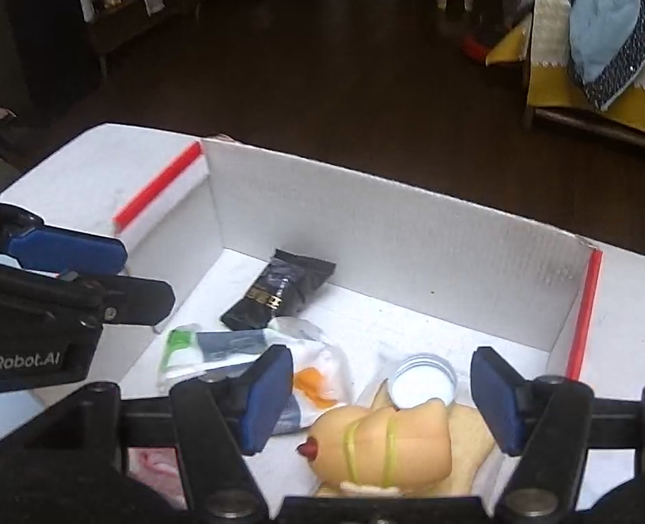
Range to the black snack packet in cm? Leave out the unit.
35.7
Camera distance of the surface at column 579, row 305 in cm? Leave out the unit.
24.1
